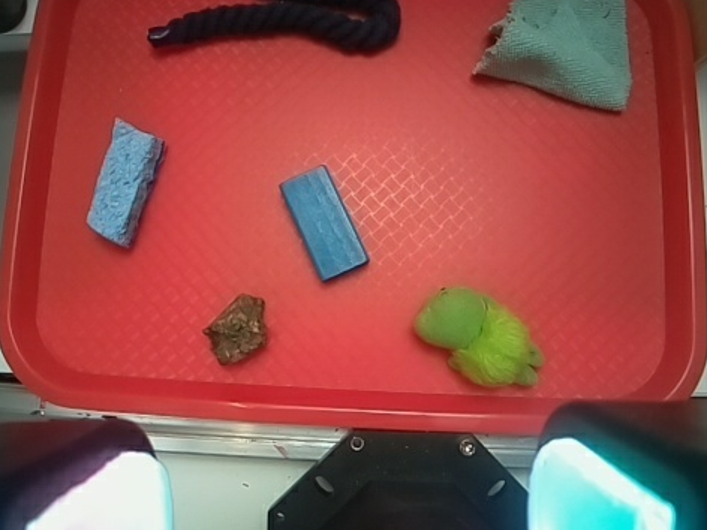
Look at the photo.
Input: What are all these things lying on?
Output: A red textured tray.
Input: Where along the depth axis is the blue cloth at column 565, row 41, counting from the camera?
Output: 299 millimetres
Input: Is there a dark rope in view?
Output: Yes, there is.
Input: How far is the whole tray at column 373, row 159 from where the picture was taken?
Output: 303 millimetres
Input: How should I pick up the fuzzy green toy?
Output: Grip it gently around its soft body so you don't pull at the fuzz.
Input: Is the gap between the camera and the red tray at column 373, row 370 smaller than 170 millimetres?
Output: nope
Input: Tell me the distance from the viewpoint to the point at column 213, row 479.
Output: 282 millimetres
